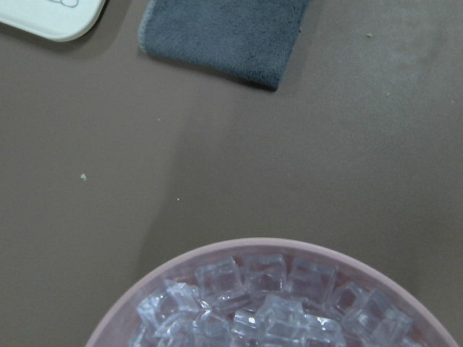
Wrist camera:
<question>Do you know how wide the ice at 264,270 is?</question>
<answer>2.5 centimeters</answer>
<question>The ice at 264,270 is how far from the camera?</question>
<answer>20.4 centimeters</answer>
